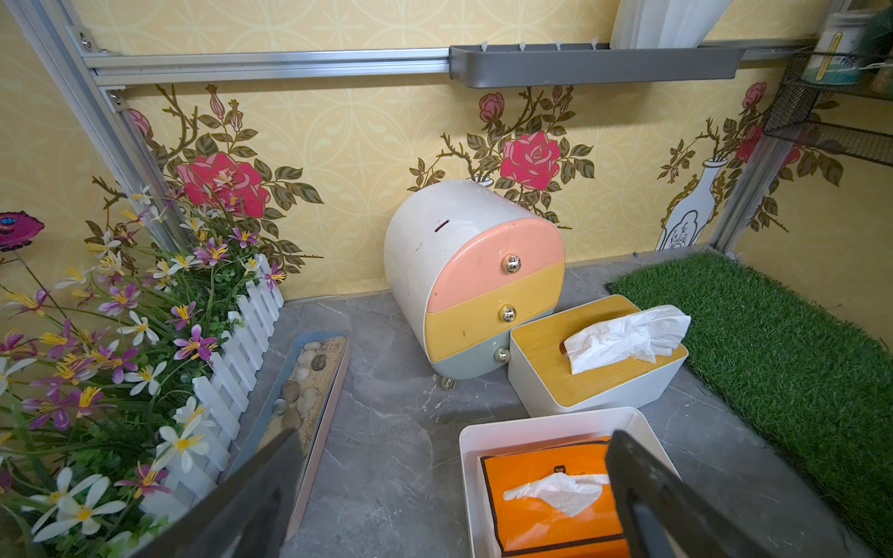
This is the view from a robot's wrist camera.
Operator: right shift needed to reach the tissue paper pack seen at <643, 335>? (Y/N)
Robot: Y.
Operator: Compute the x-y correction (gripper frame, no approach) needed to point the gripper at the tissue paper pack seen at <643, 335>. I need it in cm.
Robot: Right: 23.3 centimeters, then down: 14.6 centimeters.
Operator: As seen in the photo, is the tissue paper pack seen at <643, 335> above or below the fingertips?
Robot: Above.
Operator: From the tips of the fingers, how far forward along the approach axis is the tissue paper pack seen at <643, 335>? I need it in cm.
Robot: 23.7 centimeters.
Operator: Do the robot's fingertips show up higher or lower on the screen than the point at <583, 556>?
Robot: Higher.
